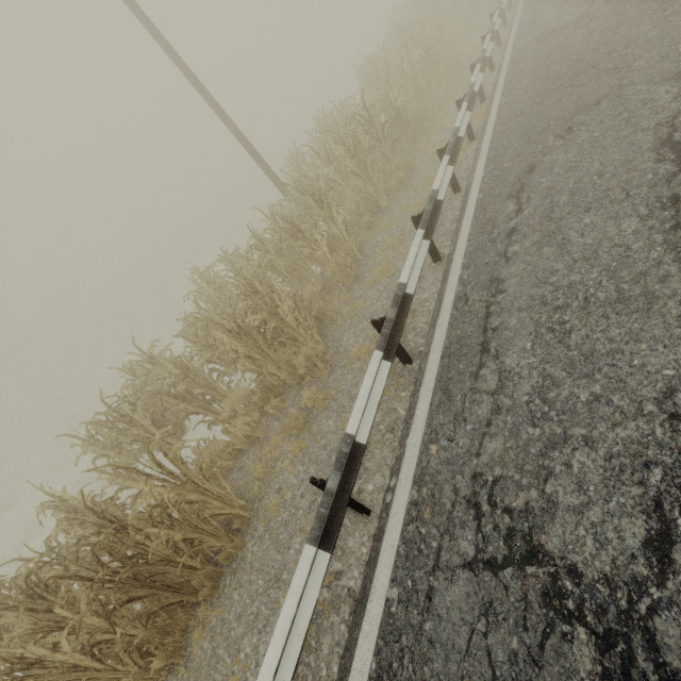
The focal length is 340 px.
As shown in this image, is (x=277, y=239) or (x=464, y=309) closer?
(x=464, y=309)

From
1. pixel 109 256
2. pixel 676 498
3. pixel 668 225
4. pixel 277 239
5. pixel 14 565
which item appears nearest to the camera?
pixel 676 498

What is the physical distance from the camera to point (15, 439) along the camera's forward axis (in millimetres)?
17766

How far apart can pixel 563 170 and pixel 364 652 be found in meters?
6.23

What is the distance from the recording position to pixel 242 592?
12.8ft

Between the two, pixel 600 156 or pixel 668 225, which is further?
pixel 600 156

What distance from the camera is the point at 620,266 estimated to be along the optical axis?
136 inches

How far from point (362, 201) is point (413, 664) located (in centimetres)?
803

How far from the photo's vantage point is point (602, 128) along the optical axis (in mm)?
5008

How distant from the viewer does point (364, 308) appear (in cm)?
604

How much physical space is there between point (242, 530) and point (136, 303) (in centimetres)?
2192

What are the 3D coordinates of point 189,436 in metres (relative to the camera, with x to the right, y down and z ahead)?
(-3.32, 2.12, 7.51)

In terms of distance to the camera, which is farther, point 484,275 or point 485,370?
point 484,275

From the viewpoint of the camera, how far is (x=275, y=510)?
4.29 meters

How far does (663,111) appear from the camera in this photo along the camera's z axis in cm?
449

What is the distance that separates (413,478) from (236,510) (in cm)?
240

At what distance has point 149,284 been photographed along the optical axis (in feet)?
78.4

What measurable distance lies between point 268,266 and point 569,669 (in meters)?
7.35

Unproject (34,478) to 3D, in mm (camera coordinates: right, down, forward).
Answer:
(-10880, 4901, 12109)

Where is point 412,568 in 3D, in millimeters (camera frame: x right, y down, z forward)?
(612, 1944, 2900)

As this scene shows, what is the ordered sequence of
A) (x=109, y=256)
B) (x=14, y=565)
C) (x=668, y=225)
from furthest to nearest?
1. (x=109, y=256)
2. (x=14, y=565)
3. (x=668, y=225)
